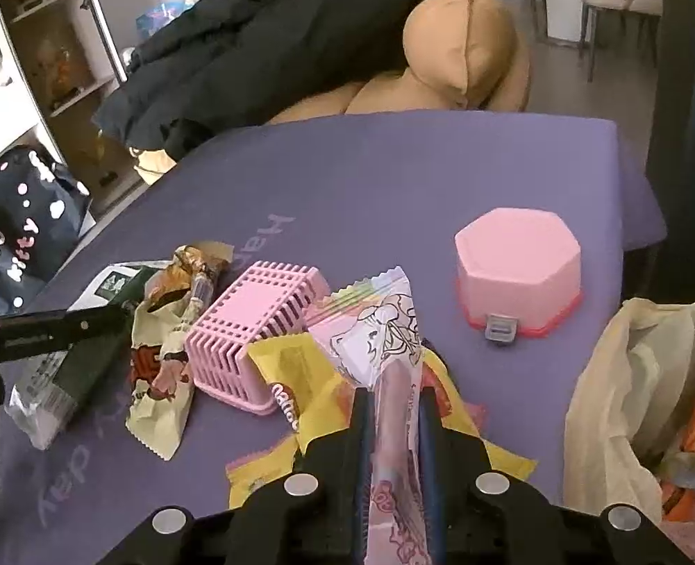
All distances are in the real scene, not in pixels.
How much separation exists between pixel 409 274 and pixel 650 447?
6.87 inches

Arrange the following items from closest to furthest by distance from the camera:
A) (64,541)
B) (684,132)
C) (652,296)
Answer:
1. (64,541)
2. (684,132)
3. (652,296)

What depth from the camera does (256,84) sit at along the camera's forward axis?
0.59 meters

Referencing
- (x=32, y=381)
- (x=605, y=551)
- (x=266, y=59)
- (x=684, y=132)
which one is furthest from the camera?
(x=266, y=59)

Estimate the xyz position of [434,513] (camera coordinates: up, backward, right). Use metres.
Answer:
(-0.043, -0.070, 0.015)

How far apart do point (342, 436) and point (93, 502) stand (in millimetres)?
194

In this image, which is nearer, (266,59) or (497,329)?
(497,329)

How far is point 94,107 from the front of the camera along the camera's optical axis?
1642 millimetres

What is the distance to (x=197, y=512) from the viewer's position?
17.2 centimetres

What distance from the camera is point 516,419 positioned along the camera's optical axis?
0.539ft

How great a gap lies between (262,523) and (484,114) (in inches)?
16.26

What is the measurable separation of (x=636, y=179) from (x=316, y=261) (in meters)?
0.33

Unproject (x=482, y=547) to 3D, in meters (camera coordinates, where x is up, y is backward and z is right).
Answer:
(-0.045, -0.061, 0.022)

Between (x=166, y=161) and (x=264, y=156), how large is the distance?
317 millimetres

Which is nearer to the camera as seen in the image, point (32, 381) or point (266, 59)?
point (32, 381)

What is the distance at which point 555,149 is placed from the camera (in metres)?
0.31

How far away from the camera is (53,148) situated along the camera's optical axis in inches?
57.34

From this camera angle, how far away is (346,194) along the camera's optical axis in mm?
343

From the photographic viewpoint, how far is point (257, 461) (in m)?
0.17

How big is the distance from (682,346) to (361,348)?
17.8 cm

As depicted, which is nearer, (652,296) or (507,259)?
(507,259)

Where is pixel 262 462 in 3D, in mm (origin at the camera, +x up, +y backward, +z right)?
(-73, -163, -36)

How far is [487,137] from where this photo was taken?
1.157 ft
